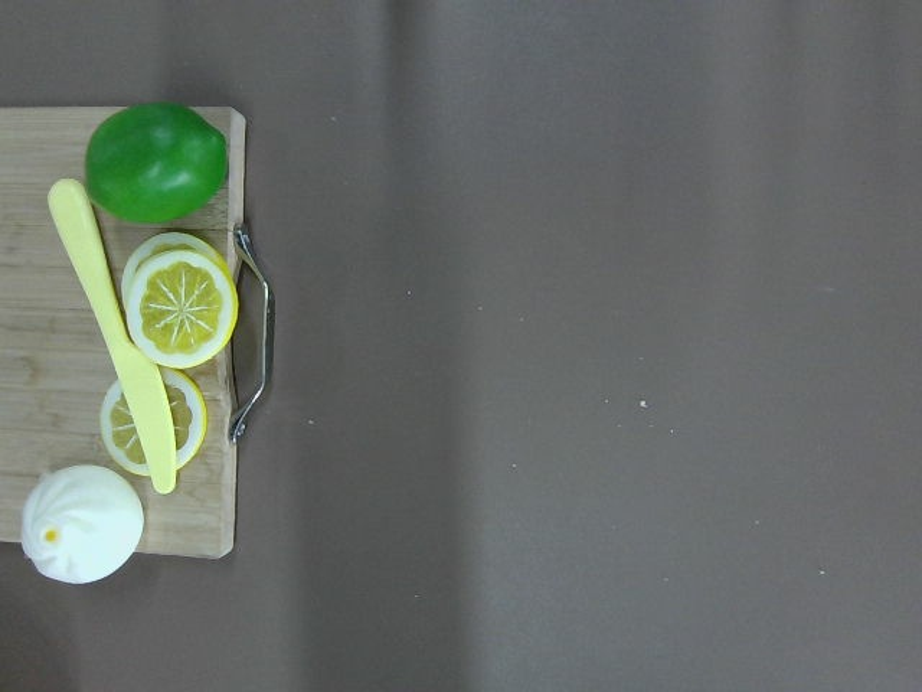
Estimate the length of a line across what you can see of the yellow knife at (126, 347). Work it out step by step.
Actual span ≈ 16.8 cm
Edges: (63, 180), (175, 478)
Span in the image = √((175 - 63)² + (478 - 180)²) = 318 px
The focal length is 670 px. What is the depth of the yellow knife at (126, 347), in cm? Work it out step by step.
Distance from the camera = focal length · actual span / span in the image = 670 · 16.8 / 318 = 35.4 cm
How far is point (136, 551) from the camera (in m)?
0.359
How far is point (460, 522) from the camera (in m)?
0.357
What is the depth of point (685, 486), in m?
0.345
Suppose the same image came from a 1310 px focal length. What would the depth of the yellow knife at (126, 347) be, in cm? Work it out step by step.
Distance from the camera = focal length · actual span / span in the image = 1310 · 16.8 / 318 = 69.2 cm
